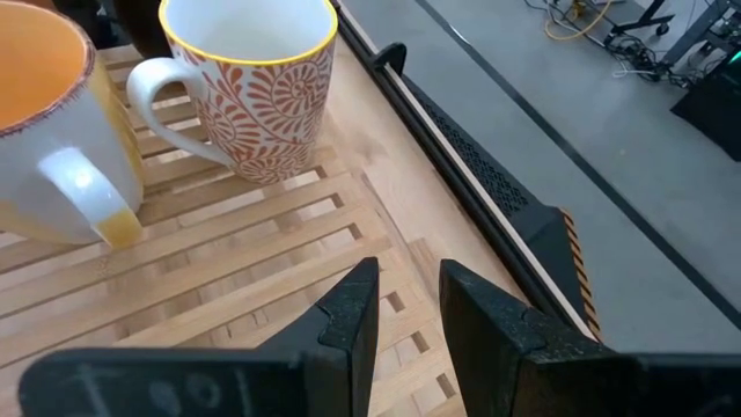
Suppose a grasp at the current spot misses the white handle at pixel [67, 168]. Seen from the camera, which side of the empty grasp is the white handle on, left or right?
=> Left
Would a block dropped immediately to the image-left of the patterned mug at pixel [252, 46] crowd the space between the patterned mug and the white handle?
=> Yes
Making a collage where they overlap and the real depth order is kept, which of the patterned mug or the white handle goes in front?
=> The white handle
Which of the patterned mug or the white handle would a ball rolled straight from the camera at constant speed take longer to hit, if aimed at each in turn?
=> The patterned mug
